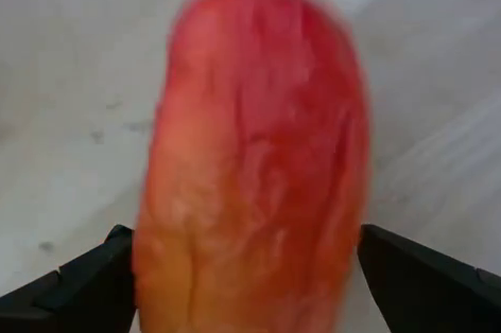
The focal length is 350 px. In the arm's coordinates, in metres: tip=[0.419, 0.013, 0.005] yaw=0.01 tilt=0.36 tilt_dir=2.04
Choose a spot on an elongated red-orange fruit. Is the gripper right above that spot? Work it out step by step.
Elongated red-orange fruit: at (245, 241)
Going straight down, the gripper lands at: (251, 237)
Error right in the picture ≈ 0.002 m
Error up in the picture ≈ 0.007 m
Picture right, in the arm's axes = (cos(yaw), sin(yaw)) = (cos(0.01), sin(0.01)) = (1.000, 0.010)
Picture up, in the arm's axes = (-sin(yaw), cos(yaw)) = (-0.010, 1.000)
Move = error right × picture right + error up × picture up = 0.002 × (1.000, 0.010) + 0.007 × (-0.010, 1.000) = (0.002, 0.007) m
Target = tip + move = (0.419, 0.013) + (0.002, 0.007) = (0.421, 0.020) m
Distance to move = √(0.002² + 0.007²) = 0.007 m
Lined up (within 0.02 m)? 0.007 < 0.02, so yes
